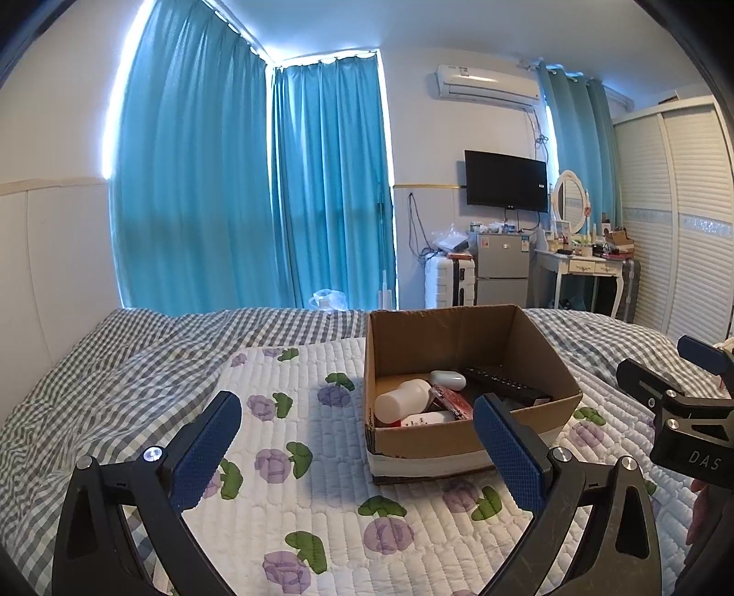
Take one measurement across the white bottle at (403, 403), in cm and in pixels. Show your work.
Real size ~ 3.4 cm
Edges: (398, 386), (408, 416)
Apparent size = sqrt((408 - 398)**2 + (416 - 386)**2) = 32 px
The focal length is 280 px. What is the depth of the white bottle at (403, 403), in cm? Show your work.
Depth = focal length * real size / apparent size = 280 * 3.4 / 32 = 29.8 cm
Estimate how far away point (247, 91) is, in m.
1.392
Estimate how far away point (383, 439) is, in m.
0.208
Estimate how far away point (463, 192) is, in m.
1.875
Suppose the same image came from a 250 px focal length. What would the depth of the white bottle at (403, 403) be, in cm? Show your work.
Depth = focal length * real size / apparent size = 250 * 3.4 / 32 = 26.6 cm
